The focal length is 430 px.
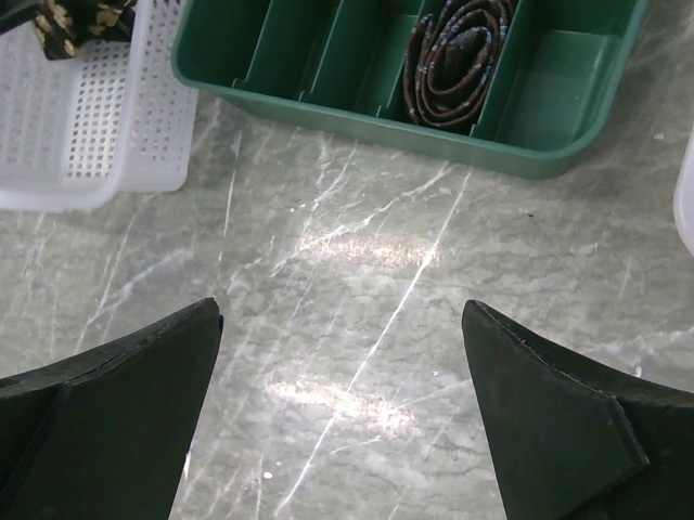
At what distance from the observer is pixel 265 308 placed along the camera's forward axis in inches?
14.75

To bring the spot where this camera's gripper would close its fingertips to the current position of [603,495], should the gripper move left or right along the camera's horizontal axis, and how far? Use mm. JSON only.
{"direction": "right", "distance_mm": 45}

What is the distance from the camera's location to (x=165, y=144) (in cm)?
37.0

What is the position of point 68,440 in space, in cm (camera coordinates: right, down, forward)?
(-4.9, 3.1, 7.3)

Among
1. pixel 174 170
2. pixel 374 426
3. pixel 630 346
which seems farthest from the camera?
pixel 174 170

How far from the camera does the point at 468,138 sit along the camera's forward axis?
23.7 centimetres

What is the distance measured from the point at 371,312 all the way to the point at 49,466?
0.277 m

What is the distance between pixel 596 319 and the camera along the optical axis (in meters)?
0.279

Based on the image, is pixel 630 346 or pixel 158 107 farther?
pixel 158 107

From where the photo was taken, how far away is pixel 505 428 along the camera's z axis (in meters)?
0.109

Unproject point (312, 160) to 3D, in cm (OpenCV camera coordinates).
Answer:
(-3.7, -8.4, 37.0)

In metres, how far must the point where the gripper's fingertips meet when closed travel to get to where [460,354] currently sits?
0.188

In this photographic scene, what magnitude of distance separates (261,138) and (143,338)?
0.316 meters

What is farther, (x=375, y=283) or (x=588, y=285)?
(x=375, y=283)

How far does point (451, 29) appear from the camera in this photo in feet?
0.836

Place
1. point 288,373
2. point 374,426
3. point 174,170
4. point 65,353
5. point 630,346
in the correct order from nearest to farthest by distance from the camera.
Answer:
point 630,346, point 374,426, point 288,373, point 174,170, point 65,353

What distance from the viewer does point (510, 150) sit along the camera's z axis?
229 millimetres

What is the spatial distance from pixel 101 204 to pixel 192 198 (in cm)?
10.6

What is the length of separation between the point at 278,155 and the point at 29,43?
321mm

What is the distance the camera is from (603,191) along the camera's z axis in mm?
284

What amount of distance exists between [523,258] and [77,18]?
1.570 feet

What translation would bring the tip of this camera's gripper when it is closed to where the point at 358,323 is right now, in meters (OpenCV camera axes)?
(0.008, 0.034, 0.192)

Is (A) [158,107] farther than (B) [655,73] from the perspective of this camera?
Yes

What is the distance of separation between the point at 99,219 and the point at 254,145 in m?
0.209

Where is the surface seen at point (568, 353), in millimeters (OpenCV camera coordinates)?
(48, 22, 96)

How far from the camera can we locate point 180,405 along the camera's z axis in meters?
0.116

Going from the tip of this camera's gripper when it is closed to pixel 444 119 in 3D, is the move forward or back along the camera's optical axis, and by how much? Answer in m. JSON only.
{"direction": "forward", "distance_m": 0.115}
